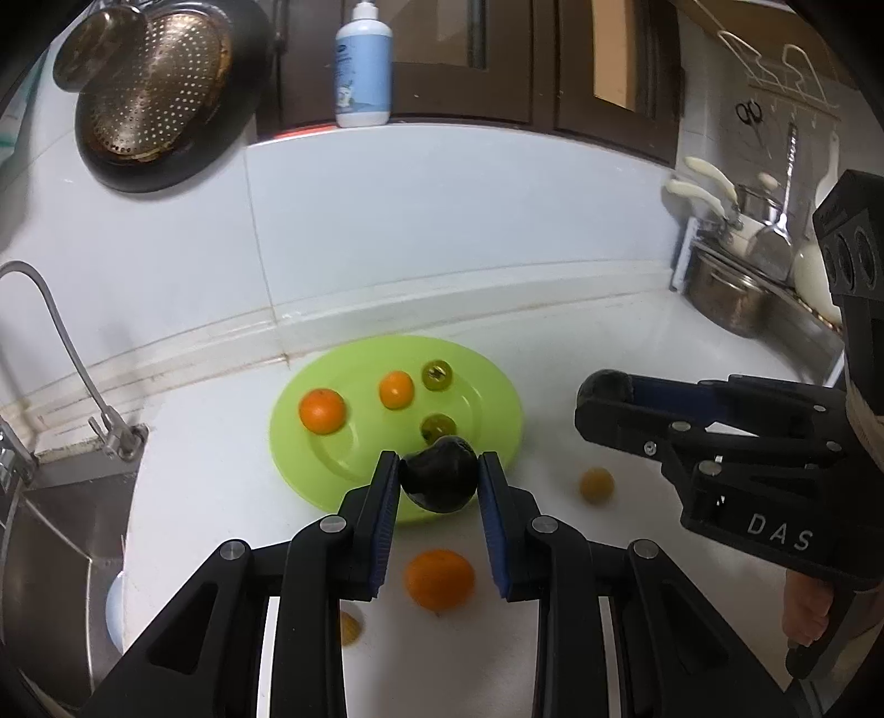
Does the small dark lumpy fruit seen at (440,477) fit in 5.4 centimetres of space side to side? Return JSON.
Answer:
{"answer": true}
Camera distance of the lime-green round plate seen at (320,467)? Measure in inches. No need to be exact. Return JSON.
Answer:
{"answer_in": 10}
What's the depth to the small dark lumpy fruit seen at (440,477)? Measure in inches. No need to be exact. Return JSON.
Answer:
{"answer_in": 4}
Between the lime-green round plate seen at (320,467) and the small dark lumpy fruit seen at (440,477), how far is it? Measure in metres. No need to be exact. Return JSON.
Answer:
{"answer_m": 0.17}
